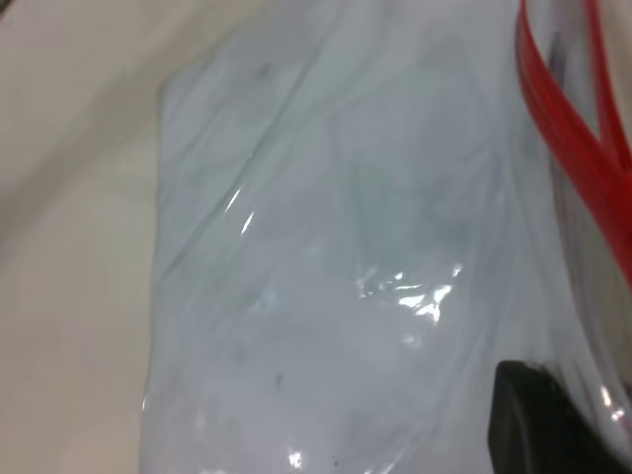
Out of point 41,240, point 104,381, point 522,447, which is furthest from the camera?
point 41,240

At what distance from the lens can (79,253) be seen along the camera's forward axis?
0.35m

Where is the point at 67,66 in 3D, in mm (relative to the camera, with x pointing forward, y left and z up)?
(462, 185, 134)

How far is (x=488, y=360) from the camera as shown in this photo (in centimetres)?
17.3

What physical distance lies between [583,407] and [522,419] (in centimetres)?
3.0

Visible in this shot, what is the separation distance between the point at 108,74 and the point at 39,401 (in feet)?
0.74

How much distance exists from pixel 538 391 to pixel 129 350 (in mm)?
219

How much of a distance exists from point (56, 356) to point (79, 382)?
0.03 metres

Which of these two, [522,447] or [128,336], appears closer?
[522,447]

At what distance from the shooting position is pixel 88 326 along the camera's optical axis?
313mm

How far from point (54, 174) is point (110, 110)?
0.06 m

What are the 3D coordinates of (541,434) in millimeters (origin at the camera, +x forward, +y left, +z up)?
(96, -37, -31)

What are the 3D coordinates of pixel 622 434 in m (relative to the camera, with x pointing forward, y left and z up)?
(0.108, -0.055, -0.034)

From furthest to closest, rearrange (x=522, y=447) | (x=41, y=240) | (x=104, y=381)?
(x=41, y=240) → (x=104, y=381) → (x=522, y=447)

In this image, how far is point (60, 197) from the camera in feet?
1.28

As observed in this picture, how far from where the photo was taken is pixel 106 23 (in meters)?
0.45

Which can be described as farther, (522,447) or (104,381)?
(104,381)

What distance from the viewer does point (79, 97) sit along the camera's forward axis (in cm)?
42.9

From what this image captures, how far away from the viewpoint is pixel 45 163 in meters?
0.42

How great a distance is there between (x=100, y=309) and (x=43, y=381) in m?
0.05

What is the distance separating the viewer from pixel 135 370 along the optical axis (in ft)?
0.91

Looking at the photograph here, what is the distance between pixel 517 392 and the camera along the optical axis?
0.359 feet

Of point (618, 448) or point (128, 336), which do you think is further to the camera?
point (128, 336)
